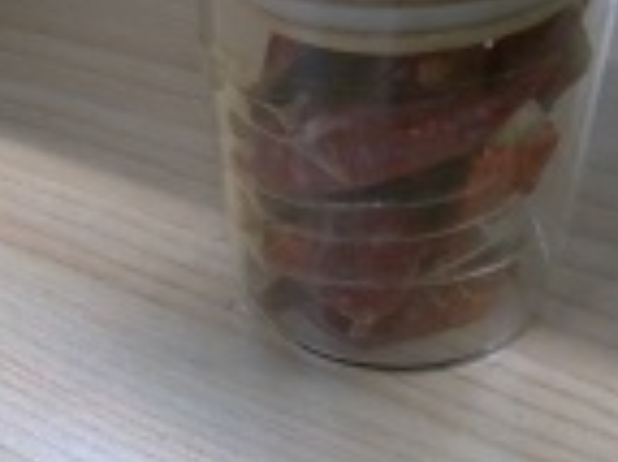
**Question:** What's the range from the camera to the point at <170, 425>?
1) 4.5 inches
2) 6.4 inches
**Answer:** 2)

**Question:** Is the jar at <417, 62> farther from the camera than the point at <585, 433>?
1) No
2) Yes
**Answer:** 1)

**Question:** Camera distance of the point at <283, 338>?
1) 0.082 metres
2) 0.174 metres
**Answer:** 2)

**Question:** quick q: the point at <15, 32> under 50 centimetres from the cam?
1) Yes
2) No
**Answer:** 1)

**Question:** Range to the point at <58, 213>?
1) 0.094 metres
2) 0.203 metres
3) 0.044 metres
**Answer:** 2)

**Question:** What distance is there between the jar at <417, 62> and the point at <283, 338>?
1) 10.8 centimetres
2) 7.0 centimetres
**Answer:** 2)

